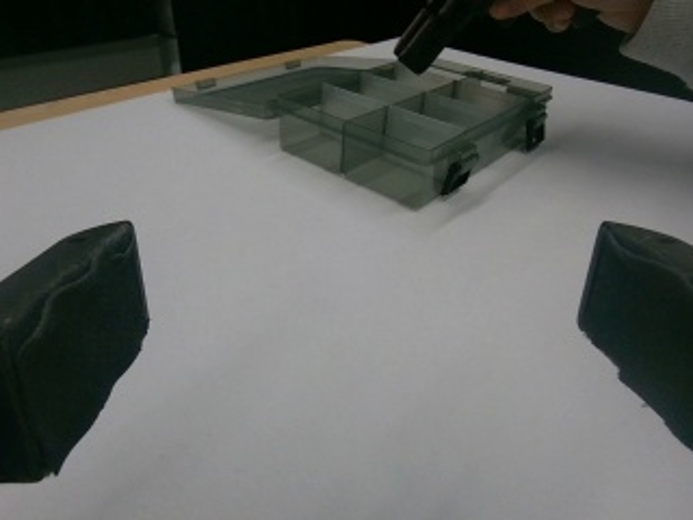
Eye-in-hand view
Query: For this image, determine the depth of the spot at x=553, y=310. (Unit: millimetres) Number only.
Result: 235
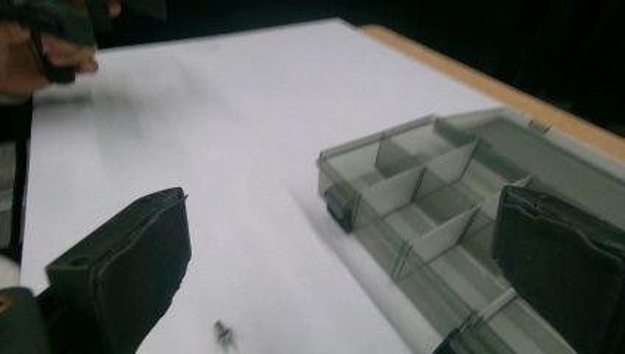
Query: For this image, determine the depth of the spot at x=487, y=16. (Unit: millimetres) Number only.
Result: 1385
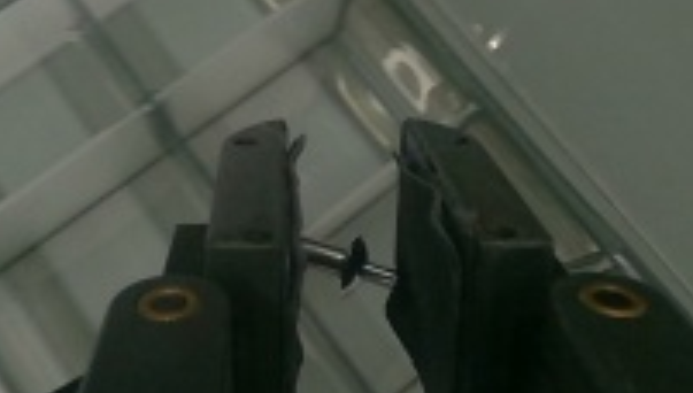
Query: For this image, determine the depth of the spot at x=29, y=225. (Unit: millimetres) Number only.
Result: 192
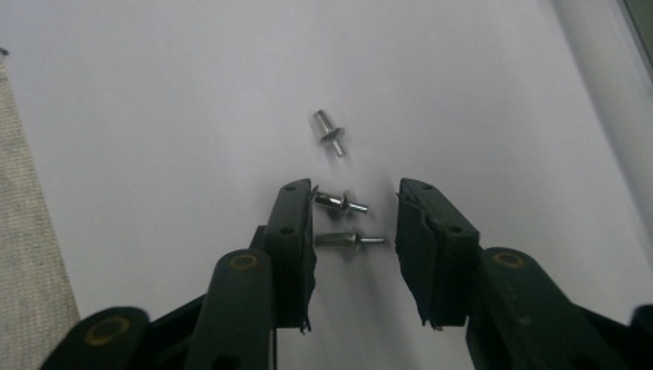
Query: For this image, determine the depth of the spot at x=60, y=321. (Unit: millimetres) Number only.
Result: 121
